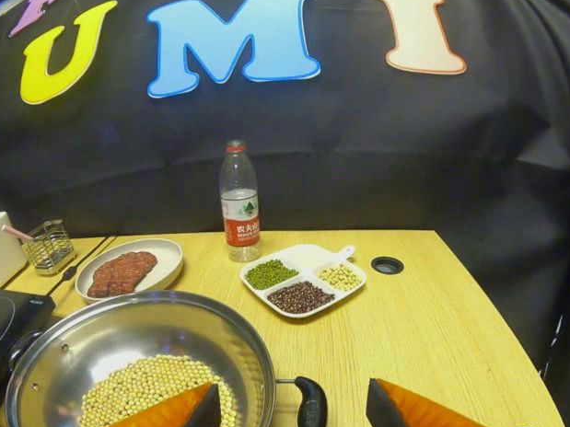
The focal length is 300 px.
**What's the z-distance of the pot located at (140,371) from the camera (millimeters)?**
252

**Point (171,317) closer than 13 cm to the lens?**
No

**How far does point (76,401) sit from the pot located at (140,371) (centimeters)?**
9.1

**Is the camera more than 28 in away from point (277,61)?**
No

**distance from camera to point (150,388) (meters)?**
0.231

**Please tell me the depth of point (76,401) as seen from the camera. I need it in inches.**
7.5

